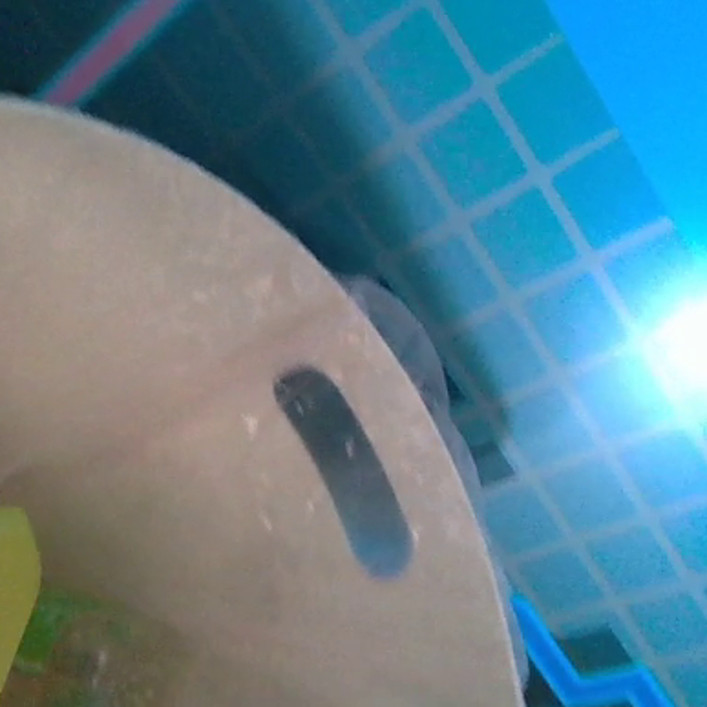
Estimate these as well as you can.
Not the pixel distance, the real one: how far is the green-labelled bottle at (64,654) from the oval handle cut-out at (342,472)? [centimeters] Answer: They're about 14.0 centimeters apart.
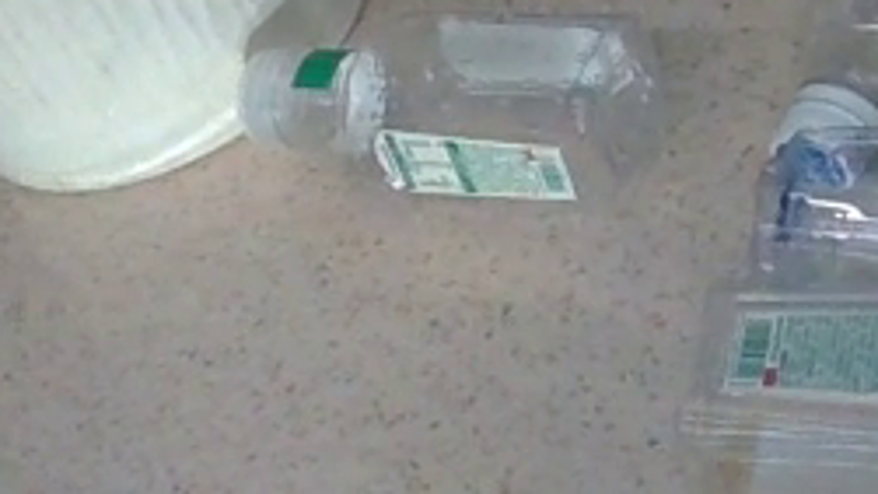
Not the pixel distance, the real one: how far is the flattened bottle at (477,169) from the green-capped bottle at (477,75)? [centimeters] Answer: They're about 3.3 centimeters apart.
